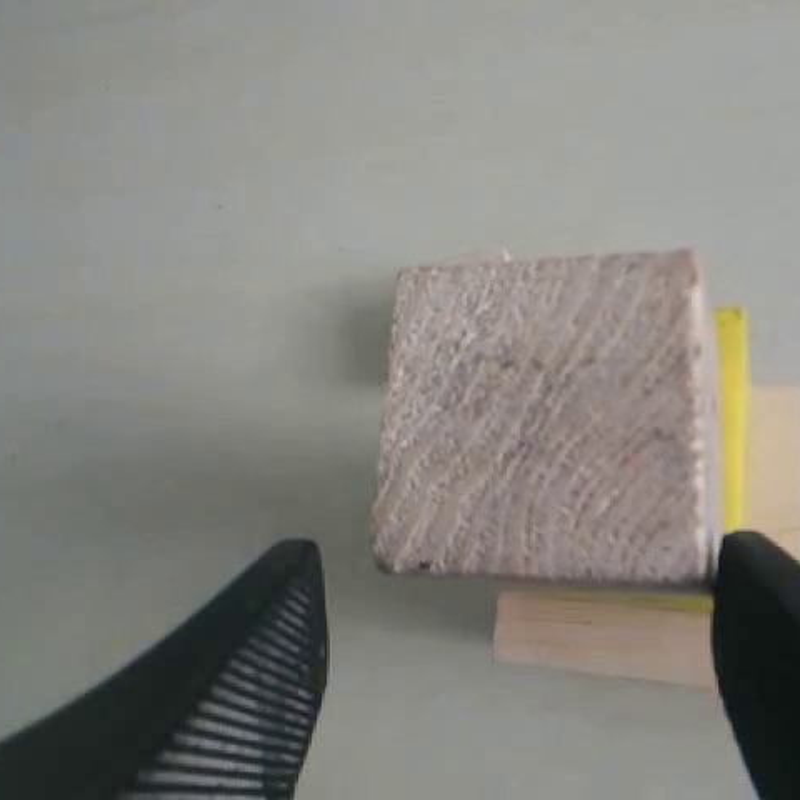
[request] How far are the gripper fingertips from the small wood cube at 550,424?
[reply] 2.7 centimeters.
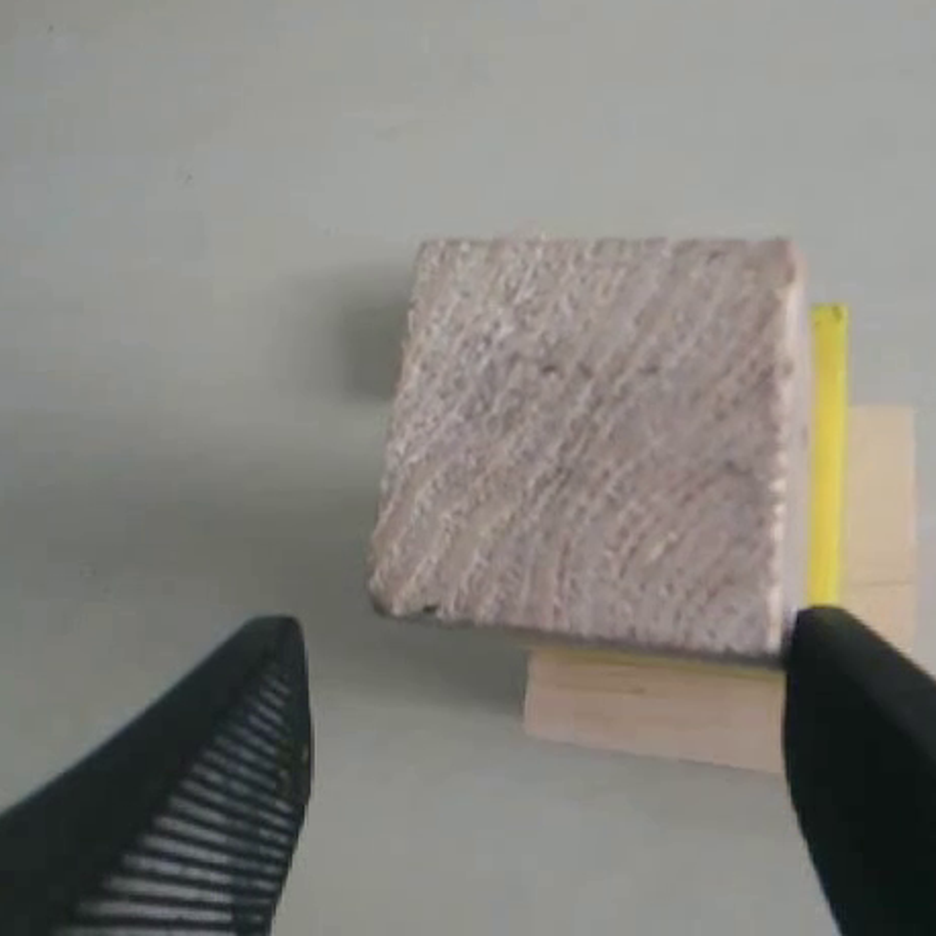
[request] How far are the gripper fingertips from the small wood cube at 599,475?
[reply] 2.7 centimeters.
